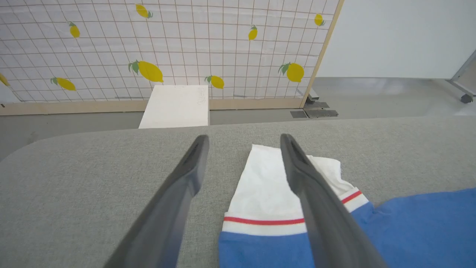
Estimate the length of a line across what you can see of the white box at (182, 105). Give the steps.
Real size ≈ 23.0 cm
Edges: (146, 106), (208, 105)
Size in the image = √((208 − 146)² + (106 − 105)²) = 62 px
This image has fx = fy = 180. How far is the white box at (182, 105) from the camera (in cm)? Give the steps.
Distance from the camera = focal length × real size / size in the image = 180 × 23.0 / 62 = 66.8 cm
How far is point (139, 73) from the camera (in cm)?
70.6
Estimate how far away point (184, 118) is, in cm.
63.3
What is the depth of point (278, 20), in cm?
63.0
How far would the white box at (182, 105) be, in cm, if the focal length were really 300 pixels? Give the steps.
Distance from the camera = focal length × real size / size in the image = 300 × 23.0 / 62 = 111.3 cm
